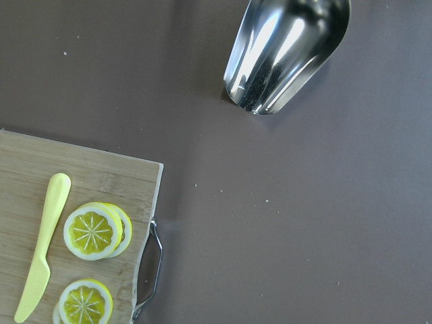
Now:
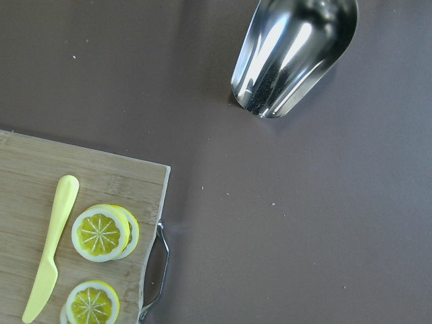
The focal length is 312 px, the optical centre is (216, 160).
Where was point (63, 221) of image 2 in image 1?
[54, 219]
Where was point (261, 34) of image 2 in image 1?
[254, 30]
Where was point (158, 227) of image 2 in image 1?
[151, 224]
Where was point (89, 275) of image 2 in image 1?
[82, 273]
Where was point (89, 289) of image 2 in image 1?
[82, 287]
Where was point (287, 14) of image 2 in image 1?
[279, 10]
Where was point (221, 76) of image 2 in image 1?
[214, 72]
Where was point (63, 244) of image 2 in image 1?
[55, 242]
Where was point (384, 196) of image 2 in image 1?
[377, 192]
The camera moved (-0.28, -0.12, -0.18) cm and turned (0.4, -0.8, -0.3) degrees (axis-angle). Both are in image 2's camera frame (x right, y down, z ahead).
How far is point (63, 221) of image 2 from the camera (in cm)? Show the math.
In image 1: (54, 219)
Lens distortion: small
With the camera's turn undone = (54, 219) rotated by (-0.4, 0.8, 0.3) degrees = (59, 220)
Shift in x = 59 − 63 = -4 px, too small to triangulate
Estimated depth ≈ 33.3 cm
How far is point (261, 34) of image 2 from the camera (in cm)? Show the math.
In image 1: (254, 30)
Lens distortion: small
With the camera's turn undone = (254, 30) rotated by (-0.4, 0.8, 0.3) degrees = (259, 33)
Shift in x = 259 − 261 = -2 px, too small to triangulate
Estimated depth ≈ 31.2 cm
